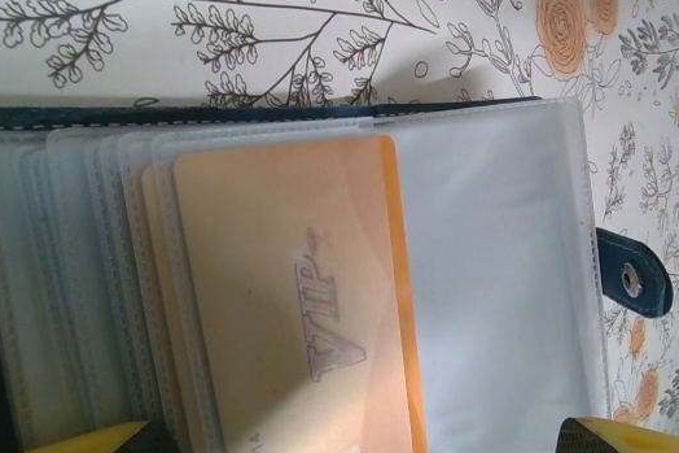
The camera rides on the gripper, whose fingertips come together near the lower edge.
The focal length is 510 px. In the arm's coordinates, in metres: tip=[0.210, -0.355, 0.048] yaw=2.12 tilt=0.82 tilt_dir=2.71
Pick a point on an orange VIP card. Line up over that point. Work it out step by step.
Orange VIP card: at (284, 335)
Going straight down, the gripper lands at: (305, 418)
Offset right in the image ≈ -0.005 m
Offset up in the image ≈ 0.018 m
Image right, in the arm's axes = (cos(yaw), sin(yaw)) = (cos(2.12), sin(2.12)) = (-0.522, 0.853)
Image up, in the arm's axes = (-sin(yaw), cos(yaw)) = (-0.853, -0.522)
Move = offset right · image right + offset up · image up = -0.005 · (-0.522, 0.853) + 0.018 · (-0.853, -0.522) = (-0.013, -0.014) m
Goal = tip + move = (0.210, -0.355) + (-0.013, -0.014) = (0.197, -0.369) m
Distance to move = √((-0.013)² + (-0.014)²) = 0.019 m
Already lined up (within 0.02 m)? 0.019 < 0.02, so yes
